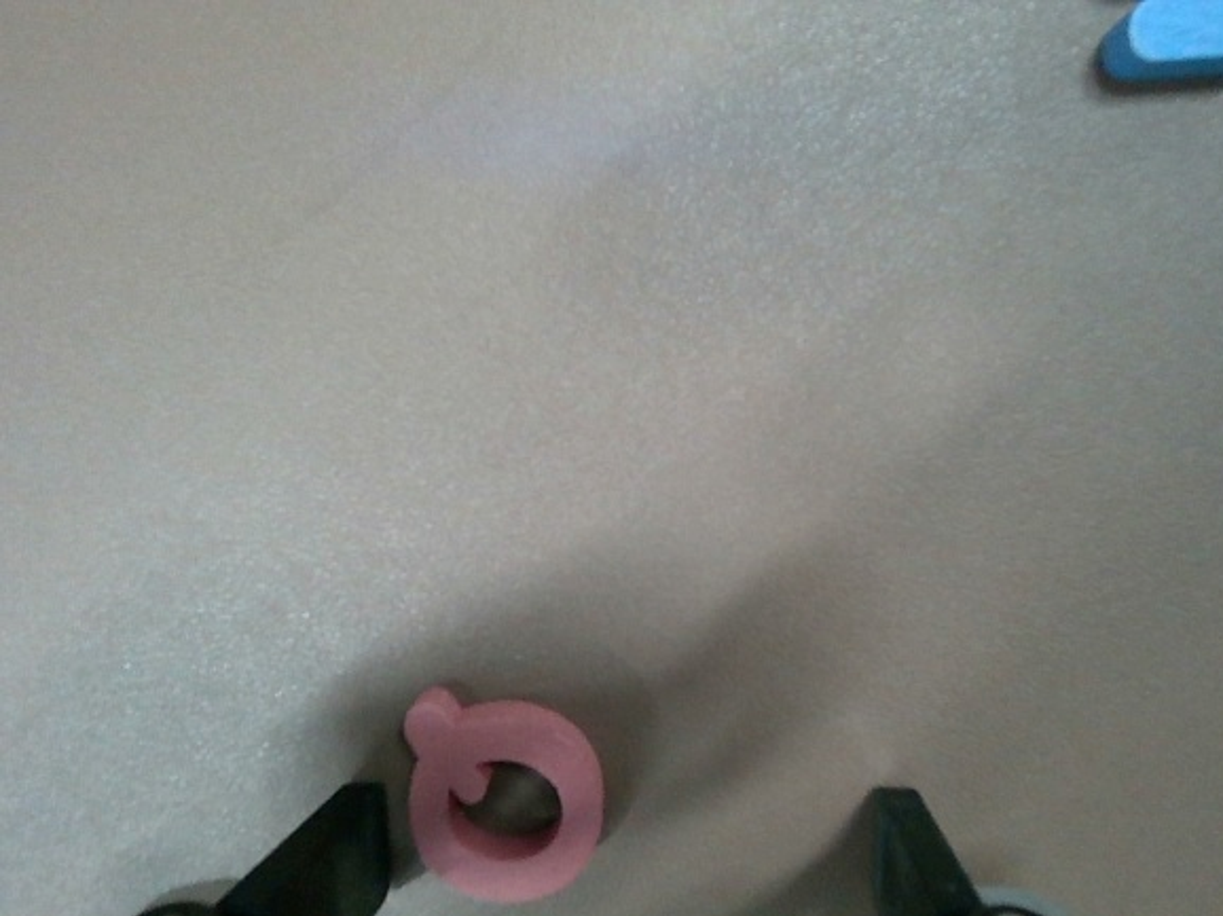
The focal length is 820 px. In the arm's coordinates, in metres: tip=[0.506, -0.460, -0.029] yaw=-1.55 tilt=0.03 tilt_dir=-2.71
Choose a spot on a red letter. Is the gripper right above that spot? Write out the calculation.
Red letter: at (504, 796)
Where the gripper would land: (632, 826)
Error right in the picture: about -0.020 m
Error up in the picture: about 0.018 m
Picture right, in the arm's axes = (cos(yaw), sin(yaw)) = (cos(-1.55), sin(-1.55)) = (0.021, -1.000)
Picture up, in the arm's axes = (-sin(yaw), cos(yaw)) = (1.000, 0.021)
Move = error right * picture right + error up * picture up = -0.020 * (0.021, -1.000) + 0.018 * (1.000, 0.021) = (0.018, 0.020) m
Goal = tip + move = (0.506, -0.460) + (0.018, 0.020) = (0.524, -0.440) m
Distance to move = sqrt(0.018^2 + 0.020^2) = 0.027 m
Lined up (within 0.02 m)? 0.027 >= 0.02, so no
